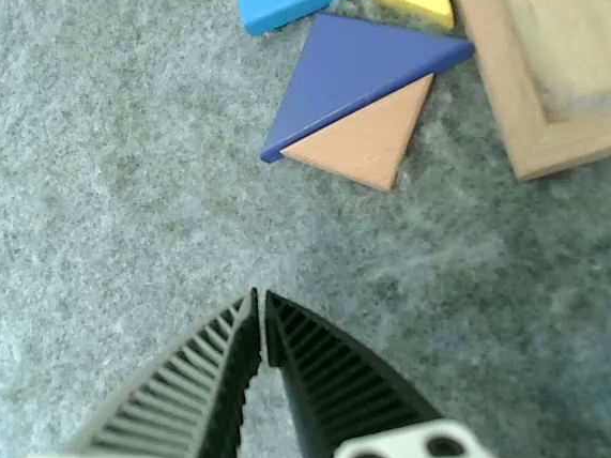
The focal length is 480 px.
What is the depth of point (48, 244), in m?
0.190
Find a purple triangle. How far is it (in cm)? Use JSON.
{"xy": [359, 75], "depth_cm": 13.7}
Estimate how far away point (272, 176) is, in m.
0.155
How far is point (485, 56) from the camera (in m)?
0.128
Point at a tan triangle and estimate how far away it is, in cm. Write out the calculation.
Position in the image: (363, 134)
Endpoints: (356, 111), (393, 184)
Span in the image = √((393 - 356)² + (184 - 111)²) = 82 px
Real span ≈ 2.4 cm
Distance from the camera = focal length × real span / span in the image = 480 × 2.4 / 82 = 14.0 cm
